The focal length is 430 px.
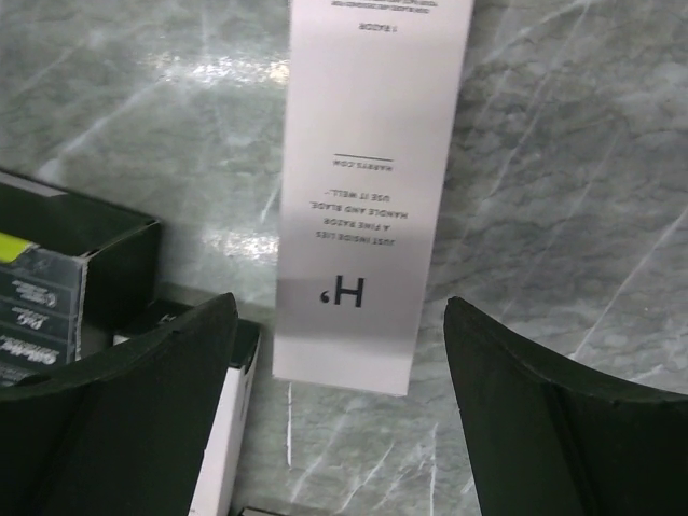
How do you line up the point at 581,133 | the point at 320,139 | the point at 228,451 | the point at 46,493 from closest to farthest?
the point at 46,493, the point at 320,139, the point at 581,133, the point at 228,451

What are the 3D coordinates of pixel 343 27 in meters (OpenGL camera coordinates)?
(0.000, 0.072, -0.131)

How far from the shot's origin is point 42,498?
6.4 centimetres

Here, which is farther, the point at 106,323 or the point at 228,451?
the point at 228,451

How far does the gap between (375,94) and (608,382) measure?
0.104m

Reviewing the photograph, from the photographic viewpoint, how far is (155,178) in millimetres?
190

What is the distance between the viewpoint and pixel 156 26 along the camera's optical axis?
0.169m

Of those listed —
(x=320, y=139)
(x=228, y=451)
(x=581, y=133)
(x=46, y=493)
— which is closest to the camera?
(x=46, y=493)

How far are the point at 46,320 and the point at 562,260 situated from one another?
20.5 centimetres

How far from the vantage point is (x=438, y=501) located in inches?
9.21

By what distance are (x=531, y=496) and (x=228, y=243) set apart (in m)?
0.156

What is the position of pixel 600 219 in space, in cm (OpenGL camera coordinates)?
(10.8, 1.6, -17.5)

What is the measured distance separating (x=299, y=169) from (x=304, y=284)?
0.043 meters

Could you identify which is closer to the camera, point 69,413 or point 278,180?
point 69,413

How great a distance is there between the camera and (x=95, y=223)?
6.79 inches

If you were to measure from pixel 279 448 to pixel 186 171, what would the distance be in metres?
0.154

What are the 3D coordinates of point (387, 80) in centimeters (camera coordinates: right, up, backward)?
(1.4, 5.7, -13.4)

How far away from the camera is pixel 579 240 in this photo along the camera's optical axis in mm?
179

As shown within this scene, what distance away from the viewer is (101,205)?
0.190 metres

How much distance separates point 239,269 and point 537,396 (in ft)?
0.500

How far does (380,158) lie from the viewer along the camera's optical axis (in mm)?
142

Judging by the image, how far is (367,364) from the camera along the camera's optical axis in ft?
0.554

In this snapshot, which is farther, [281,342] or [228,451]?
[228,451]
